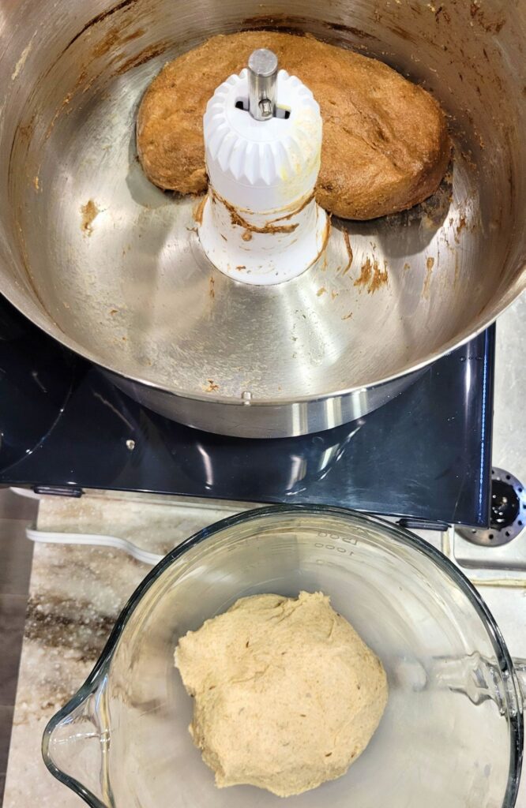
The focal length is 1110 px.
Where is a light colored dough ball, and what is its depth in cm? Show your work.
Location: (281, 693)
Endpoints: (187, 634), (366, 744)
Size in the image = sqrt((366 - 187)**2 + (744 - 634)**2) = 210 px
Physical size ~ 11.5 cm
Depth = focal length * physical size / size in the image = 1110 * 11.5 / 210 = 60.8 cm
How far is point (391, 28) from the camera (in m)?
0.653
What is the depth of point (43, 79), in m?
0.635
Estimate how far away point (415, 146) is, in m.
0.642
